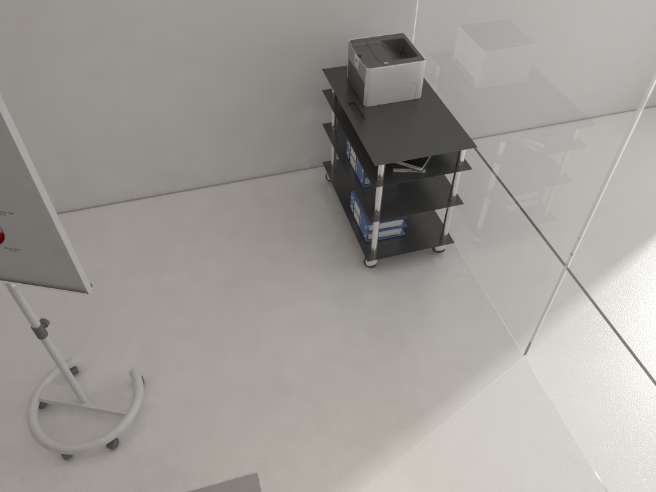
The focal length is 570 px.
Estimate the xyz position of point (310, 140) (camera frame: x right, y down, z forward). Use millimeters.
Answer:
(-124, -744, 4012)

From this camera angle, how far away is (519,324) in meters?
3.05

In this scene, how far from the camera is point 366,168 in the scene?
307 centimetres

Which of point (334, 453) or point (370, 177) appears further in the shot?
point (370, 177)

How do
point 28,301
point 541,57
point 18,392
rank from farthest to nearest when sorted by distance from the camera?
point 28,301
point 18,392
point 541,57

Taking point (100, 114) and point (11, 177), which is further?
point (100, 114)

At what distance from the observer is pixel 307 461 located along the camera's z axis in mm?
2683

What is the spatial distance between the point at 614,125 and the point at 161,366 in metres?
2.41

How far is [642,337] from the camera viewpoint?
2.16 m

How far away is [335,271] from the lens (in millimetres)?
3494

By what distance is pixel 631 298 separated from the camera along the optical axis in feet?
7.14

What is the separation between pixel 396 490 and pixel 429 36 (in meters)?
2.53

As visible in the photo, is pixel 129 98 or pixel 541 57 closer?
pixel 541 57

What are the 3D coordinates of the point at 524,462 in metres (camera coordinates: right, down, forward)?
(0.93, 1.02, 2.68)

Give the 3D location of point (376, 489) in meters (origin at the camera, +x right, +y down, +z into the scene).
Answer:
(0.22, 1.11, 2.60)

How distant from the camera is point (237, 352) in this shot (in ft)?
10.2

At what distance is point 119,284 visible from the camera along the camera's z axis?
11.2ft

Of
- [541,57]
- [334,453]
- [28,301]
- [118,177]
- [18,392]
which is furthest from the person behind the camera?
[118,177]

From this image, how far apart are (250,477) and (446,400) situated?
1.04m

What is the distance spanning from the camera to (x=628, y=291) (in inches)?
86.0

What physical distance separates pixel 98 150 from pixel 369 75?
179 centimetres

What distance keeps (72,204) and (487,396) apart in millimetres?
2901

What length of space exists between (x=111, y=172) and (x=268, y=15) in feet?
4.76
